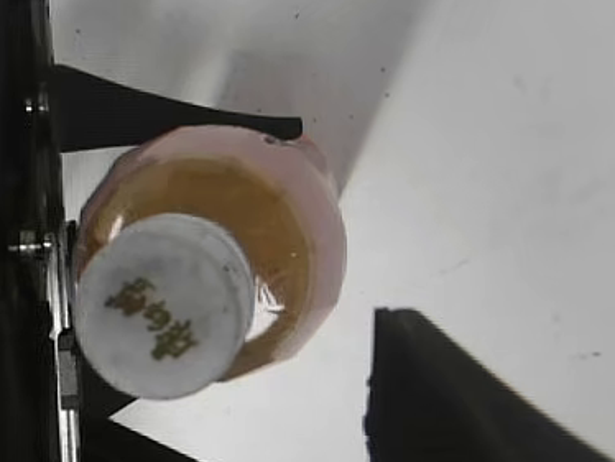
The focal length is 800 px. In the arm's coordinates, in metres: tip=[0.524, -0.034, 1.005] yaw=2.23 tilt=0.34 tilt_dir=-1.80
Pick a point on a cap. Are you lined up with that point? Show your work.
Cap: pixel (163, 308)
Spot straight below the gripper: (188, 372)
Gap right in the picture ≈ -0.003 m
Gap up in the picture ≈ 0.010 m
Picture right, in the arm's axes = (cos(yaw), sin(yaw)) = (cos(2.23), sin(2.23)) = (-0.612, 0.790)
Picture up, in the arm's axes = (-sin(yaw), cos(yaw)) = (-0.790, -0.612)
Move = gap right × picture right + gap up × picture up = -0.003 × (-0.612, 0.790) + 0.010 × (-0.790, -0.612) = (-0.006, -0.008) m
New position = tip + move = (0.524, -0.034) + (-0.006, -0.008) = (0.518, -0.042) m
Distance to move = √((-0.006)² + (-0.008)²) = 0.010 m
Lined up (within 0.02 m)? 0.010 < 0.02, so yes
